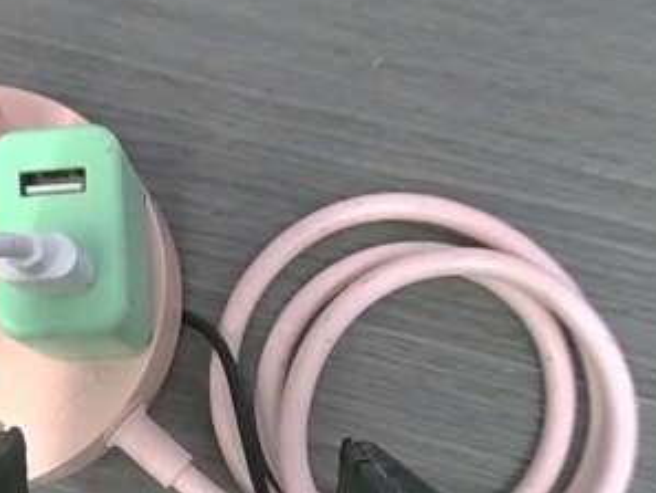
**What distance is the spot at (73, 396) from the camera at?**
0.191 m

**If I'm looking through this camera, how far away is the spot at (228, 321)?**
0.226 m

**Depth estimate for the spot at (540, 211), please.**
0.241 m

**What's the z-distance of the spot at (274, 235) from the camera?**
0.236 m

**Of the spot at (542, 394) and the spot at (133, 301), is the latter farther from the camera?**
Nope

